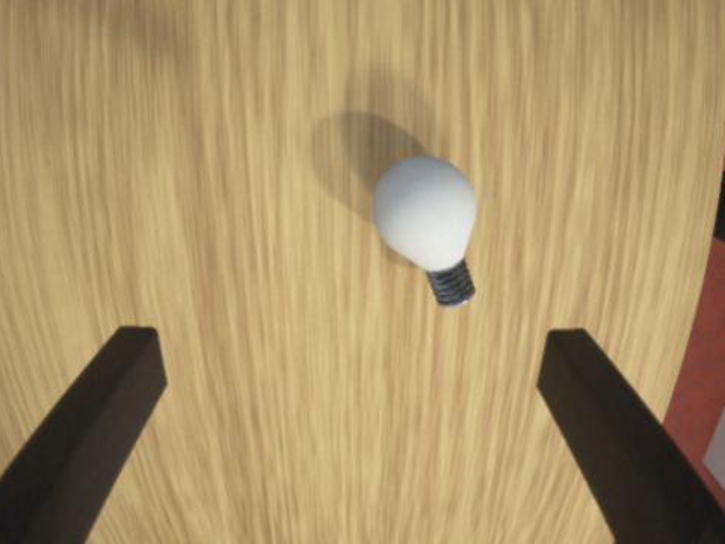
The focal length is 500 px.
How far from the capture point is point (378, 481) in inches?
10.12

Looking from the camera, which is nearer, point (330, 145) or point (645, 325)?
point (330, 145)

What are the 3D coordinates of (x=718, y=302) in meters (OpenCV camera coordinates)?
(1.045, 0.091, 1.223)

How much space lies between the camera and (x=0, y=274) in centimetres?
21.2

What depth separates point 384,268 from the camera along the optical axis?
0.705ft

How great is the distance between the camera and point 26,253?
0.685ft

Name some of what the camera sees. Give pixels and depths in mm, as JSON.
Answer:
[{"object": "bulb", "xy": [429, 222], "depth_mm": 168}]

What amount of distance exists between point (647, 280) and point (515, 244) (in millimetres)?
75

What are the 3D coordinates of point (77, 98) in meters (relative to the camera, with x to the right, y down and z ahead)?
(-0.123, -0.075, 0.186)

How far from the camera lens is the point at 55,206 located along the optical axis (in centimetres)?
20.2

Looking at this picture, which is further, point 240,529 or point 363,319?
point 240,529

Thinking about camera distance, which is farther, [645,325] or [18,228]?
[645,325]

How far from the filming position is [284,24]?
0.589ft

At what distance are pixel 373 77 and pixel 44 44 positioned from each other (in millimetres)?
147

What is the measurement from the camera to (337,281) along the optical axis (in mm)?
217

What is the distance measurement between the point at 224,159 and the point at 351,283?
75mm

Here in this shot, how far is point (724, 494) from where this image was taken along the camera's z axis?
152.5 cm

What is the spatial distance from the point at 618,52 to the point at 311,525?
0.293 m
